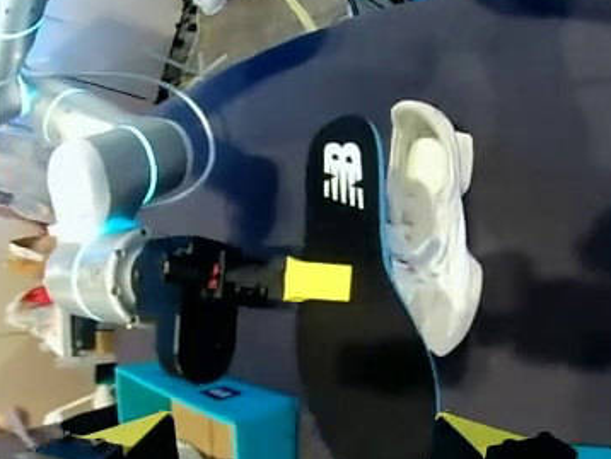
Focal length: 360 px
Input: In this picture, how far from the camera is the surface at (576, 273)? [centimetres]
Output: 33.0 cm
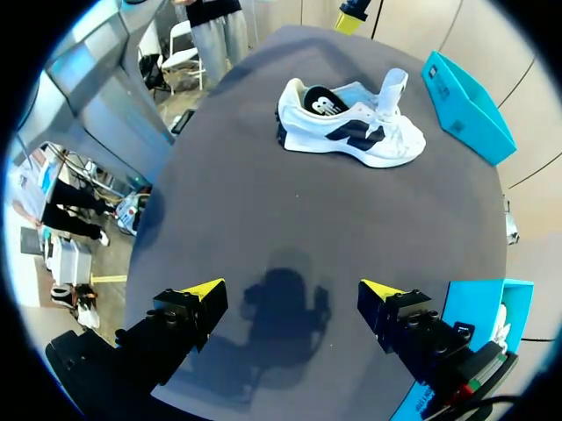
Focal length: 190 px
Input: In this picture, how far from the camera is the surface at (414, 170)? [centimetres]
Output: 31.5 cm
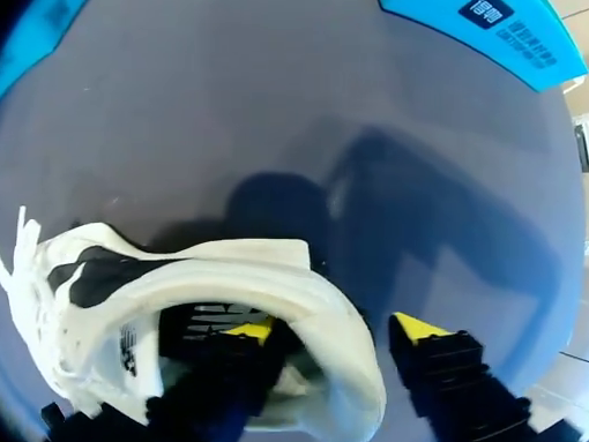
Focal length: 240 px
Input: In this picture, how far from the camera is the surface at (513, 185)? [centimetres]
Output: 20.9 cm
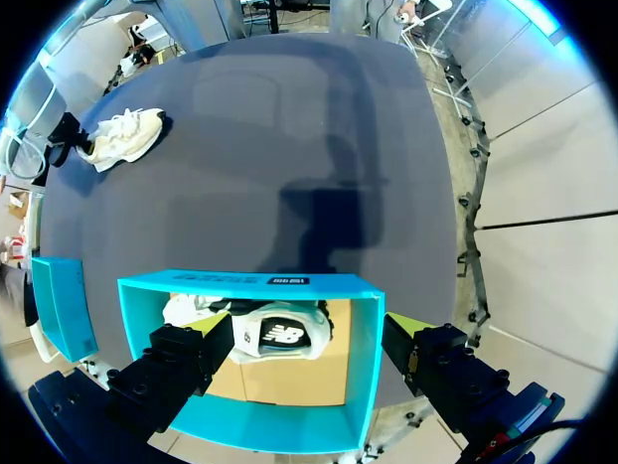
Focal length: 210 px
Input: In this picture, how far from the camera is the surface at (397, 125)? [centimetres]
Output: 38.1 cm
